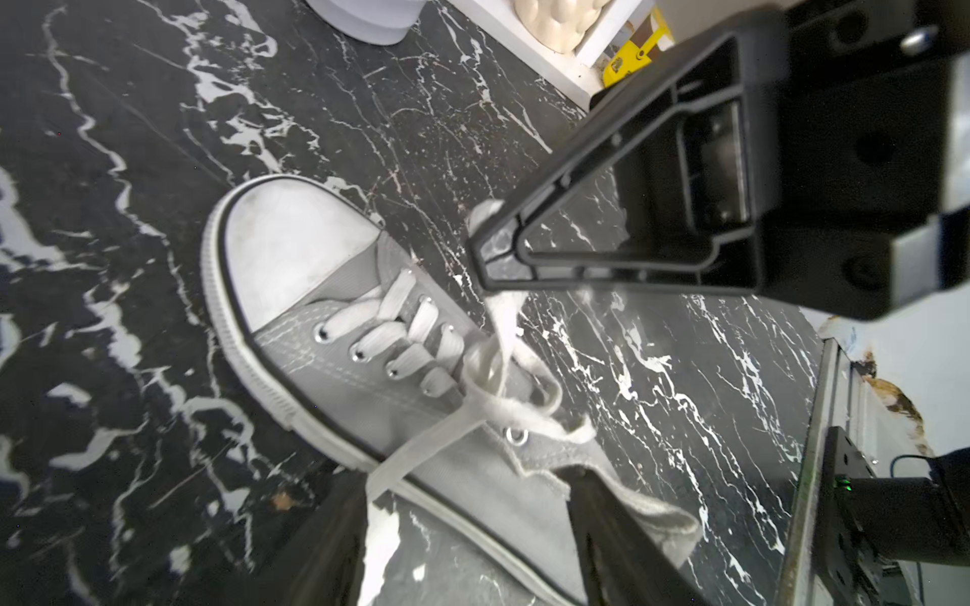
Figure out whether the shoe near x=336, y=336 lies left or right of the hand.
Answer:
left
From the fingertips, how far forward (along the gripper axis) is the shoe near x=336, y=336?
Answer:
5.2 cm
